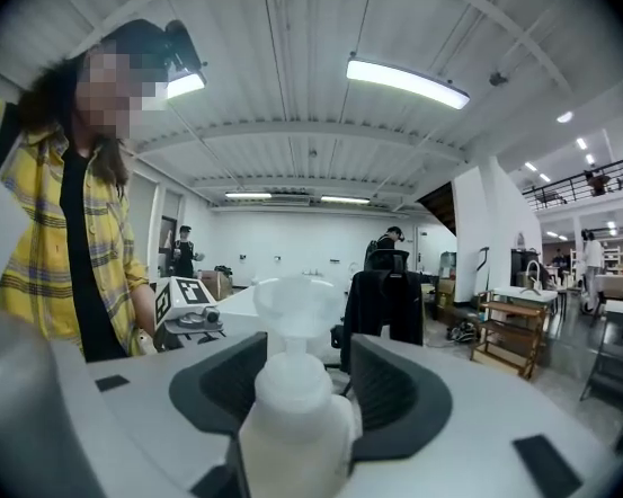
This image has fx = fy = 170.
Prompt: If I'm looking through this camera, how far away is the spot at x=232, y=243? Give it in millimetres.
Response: About 5169 millimetres

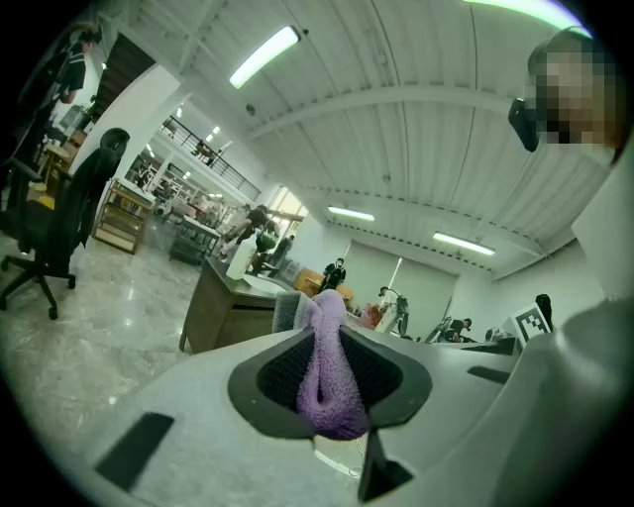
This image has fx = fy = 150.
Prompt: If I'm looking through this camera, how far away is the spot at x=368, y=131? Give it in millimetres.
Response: About 1671 millimetres

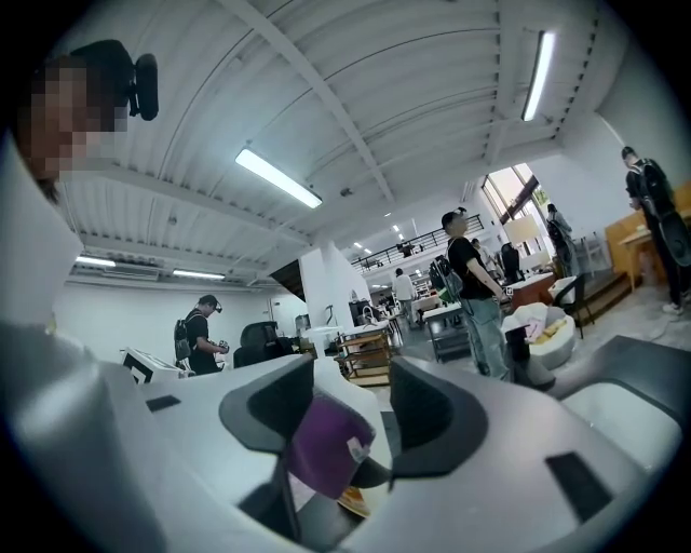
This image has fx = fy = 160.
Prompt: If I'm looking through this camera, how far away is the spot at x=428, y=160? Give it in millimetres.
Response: About 2111 millimetres

